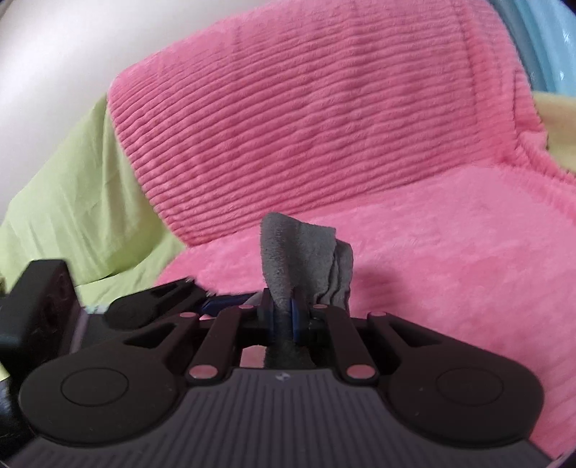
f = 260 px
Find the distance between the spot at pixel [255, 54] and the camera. 38.6 centimetres.
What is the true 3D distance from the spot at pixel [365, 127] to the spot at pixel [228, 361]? 43.7 centimetres.
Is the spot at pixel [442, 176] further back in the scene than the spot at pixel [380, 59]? Yes.
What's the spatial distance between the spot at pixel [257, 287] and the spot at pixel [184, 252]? 29.3 centimetres.
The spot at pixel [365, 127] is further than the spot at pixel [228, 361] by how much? 35.4 centimetres.
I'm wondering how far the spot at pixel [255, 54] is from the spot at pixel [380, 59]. 21.4 centimetres.
